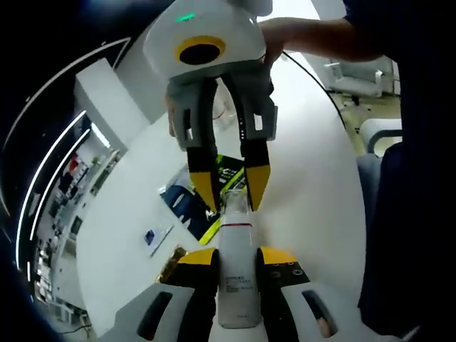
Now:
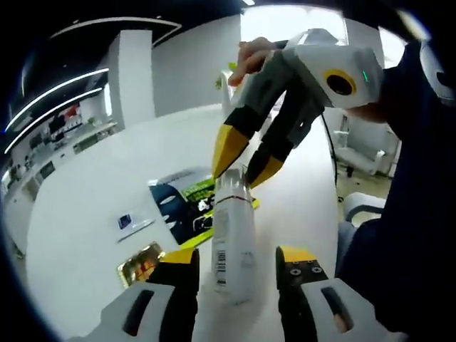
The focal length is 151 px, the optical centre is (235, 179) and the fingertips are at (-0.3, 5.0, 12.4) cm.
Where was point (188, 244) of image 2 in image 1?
[205, 237]
